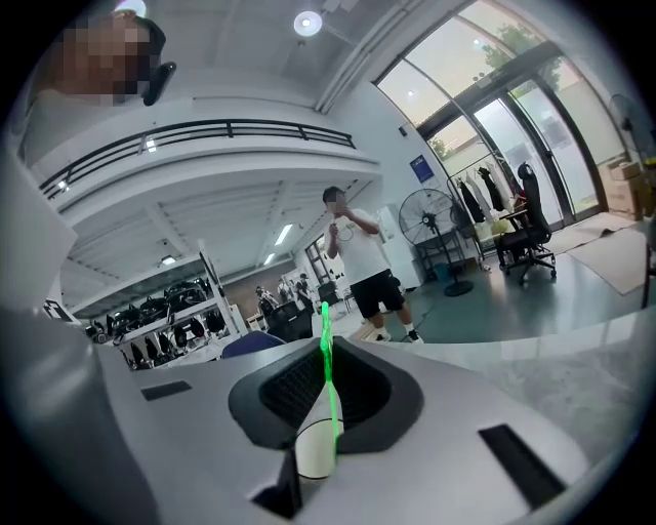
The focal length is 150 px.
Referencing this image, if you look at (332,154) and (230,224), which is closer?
(332,154)

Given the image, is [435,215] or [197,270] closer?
[197,270]

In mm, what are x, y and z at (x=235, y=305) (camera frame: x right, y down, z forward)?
(-3286, 1565, 4902)

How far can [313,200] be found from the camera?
3.48 meters

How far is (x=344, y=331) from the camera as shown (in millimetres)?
2767

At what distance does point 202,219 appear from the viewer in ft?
7.20

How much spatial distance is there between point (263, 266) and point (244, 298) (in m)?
1.39

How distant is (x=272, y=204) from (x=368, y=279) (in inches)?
97.77

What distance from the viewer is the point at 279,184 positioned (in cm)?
239.3

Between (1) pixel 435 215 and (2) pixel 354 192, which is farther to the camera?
(2) pixel 354 192

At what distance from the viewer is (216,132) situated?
1611 mm

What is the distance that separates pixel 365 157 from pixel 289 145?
152.7 cm

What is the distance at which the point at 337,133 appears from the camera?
2860 millimetres

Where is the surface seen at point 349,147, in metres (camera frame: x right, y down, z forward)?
(0.462, -2.532, 2.990)

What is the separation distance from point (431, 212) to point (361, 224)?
1267 mm

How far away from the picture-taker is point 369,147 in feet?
9.46

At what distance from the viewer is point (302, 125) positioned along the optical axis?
2.39 m

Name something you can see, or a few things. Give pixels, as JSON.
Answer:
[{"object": "thin green star stick", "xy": [326, 354]}]
